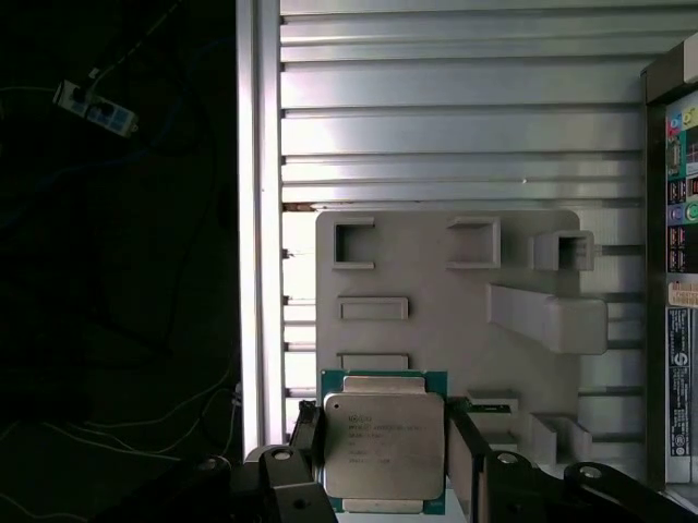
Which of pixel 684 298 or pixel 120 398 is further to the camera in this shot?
pixel 120 398

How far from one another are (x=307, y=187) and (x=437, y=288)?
0.139 m

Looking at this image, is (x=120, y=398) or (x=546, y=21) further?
(x=120, y=398)

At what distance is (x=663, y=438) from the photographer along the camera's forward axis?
0.343m

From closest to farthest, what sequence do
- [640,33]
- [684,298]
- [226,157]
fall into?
[684,298], [640,33], [226,157]

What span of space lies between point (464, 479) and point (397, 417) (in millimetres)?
32

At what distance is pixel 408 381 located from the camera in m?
0.156

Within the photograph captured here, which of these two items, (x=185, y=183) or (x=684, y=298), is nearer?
(x=684, y=298)

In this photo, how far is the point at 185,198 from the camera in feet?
3.922

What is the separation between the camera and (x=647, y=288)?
0.341m

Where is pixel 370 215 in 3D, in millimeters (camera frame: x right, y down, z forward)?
(19, -45, 361)

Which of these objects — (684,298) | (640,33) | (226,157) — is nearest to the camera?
(684,298)

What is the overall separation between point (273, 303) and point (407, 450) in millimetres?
241

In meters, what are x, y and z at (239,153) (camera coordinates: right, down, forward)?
(-0.092, -0.100, 0.368)

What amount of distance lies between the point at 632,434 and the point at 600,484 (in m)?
0.332

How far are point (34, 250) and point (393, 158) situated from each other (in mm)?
1253

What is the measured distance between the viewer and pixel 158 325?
121.1cm

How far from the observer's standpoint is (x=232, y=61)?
1.180m

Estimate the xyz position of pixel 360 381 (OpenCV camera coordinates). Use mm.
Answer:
(5, 40, 154)

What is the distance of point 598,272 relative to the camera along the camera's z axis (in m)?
0.359

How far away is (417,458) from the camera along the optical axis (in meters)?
0.147

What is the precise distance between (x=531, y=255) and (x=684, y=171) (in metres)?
0.123

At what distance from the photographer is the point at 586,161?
357 mm
